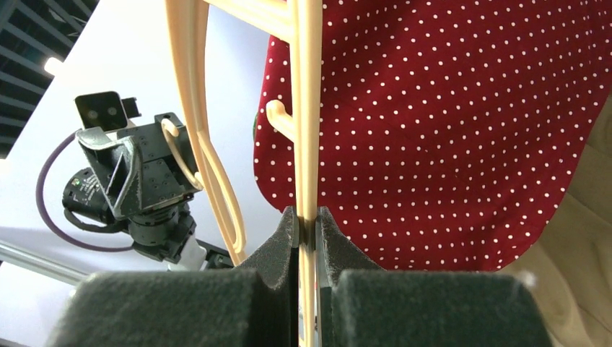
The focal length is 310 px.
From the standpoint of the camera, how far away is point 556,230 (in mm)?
355

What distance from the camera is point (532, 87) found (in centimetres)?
25.2

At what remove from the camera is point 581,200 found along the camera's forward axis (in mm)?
358

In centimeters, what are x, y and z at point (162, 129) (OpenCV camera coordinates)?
(-15.2, -5.0, 31.8)

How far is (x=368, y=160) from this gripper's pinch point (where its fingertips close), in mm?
102

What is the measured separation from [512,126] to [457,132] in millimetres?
49

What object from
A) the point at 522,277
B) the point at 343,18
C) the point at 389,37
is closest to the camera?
the point at 343,18

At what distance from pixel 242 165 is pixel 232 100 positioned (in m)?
0.18

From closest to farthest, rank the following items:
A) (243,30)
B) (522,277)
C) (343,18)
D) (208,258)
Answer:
(343,18) → (522,277) → (208,258) → (243,30)

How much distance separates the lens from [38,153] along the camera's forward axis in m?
0.72

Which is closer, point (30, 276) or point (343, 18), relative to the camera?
point (343, 18)

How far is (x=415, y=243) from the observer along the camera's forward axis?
24.8cm

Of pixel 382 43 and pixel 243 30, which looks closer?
pixel 382 43

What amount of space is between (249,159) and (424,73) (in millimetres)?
684

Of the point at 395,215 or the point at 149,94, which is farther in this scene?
the point at 149,94

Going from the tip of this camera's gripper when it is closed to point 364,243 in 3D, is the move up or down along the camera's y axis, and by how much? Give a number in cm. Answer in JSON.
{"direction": "down", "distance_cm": 3.5}

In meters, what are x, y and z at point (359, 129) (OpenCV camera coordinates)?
(0.035, -0.037, 0.236)

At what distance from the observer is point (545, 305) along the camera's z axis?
1.149 feet

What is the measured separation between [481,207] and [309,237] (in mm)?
212

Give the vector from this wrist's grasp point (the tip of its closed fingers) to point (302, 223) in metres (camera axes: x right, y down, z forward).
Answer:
(-0.002, 0.001, -0.031)

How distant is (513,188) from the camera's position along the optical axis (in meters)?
0.26

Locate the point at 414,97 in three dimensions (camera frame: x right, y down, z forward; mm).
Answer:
(79, -62, 239)

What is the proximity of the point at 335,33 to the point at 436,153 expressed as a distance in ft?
0.39

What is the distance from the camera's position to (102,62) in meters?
0.72

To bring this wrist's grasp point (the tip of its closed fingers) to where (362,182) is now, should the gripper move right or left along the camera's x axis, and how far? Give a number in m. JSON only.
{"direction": "right", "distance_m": 0.040}

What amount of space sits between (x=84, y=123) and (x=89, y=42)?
53.2 cm

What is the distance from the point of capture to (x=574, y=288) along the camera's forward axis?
0.34 m
